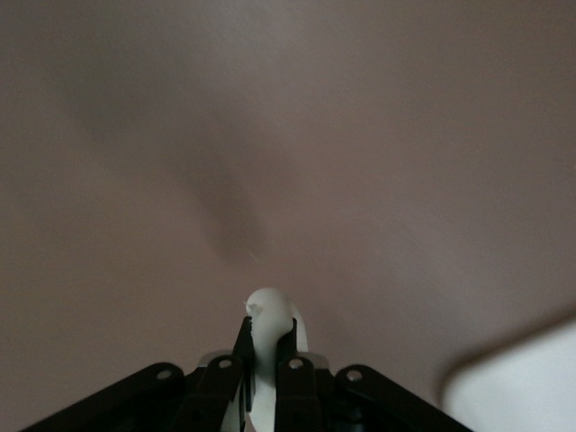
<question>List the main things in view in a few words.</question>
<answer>gripper, white object, plain surface, pale rounded-corner object</answer>
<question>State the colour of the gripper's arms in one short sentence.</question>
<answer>The gripper's arms are black.</answer>
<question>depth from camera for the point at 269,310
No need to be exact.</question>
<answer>15 centimetres</answer>
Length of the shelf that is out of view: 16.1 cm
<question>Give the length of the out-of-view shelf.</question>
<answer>16.1 cm</answer>
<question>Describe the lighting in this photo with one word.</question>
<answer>Dim</answer>
